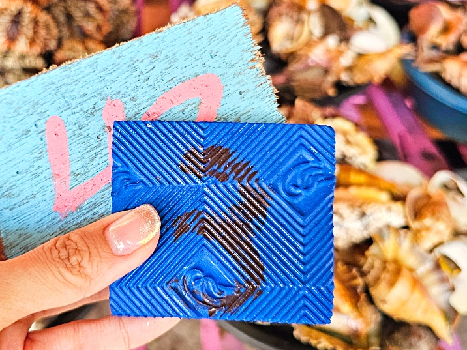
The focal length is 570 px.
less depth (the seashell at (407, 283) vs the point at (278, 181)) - The point at (278, 181).
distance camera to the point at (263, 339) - 57.4cm.
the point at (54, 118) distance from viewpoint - 51.3cm.
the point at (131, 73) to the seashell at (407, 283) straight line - 35.1cm.
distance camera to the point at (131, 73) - 50.9cm.
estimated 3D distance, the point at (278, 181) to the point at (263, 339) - 18.3cm.
